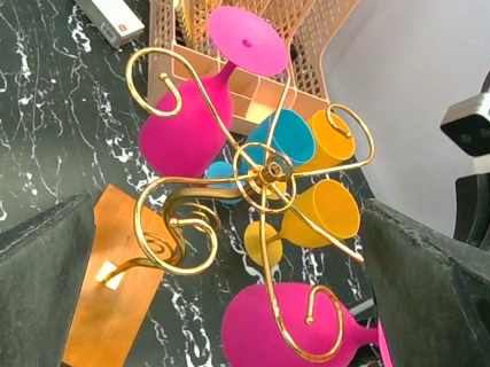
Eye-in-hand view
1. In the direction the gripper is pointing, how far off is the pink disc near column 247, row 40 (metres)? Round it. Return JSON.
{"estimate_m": 0.23}
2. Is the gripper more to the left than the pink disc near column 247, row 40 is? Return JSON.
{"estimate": true}
